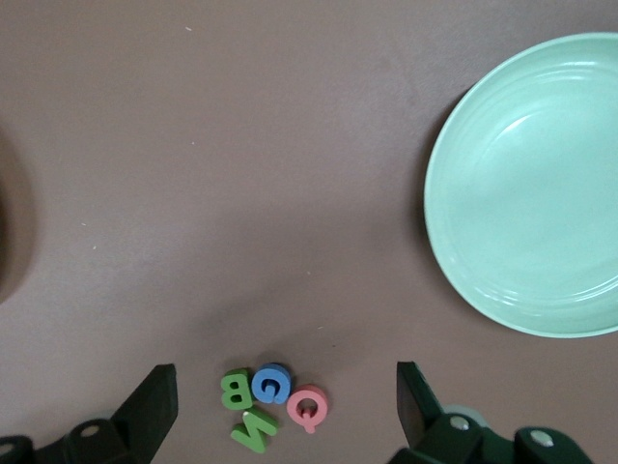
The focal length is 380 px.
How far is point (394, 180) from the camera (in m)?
0.275
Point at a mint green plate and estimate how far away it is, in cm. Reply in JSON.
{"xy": [522, 181], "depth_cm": 26.7}
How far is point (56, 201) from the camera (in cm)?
29.8
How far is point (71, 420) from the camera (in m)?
0.329
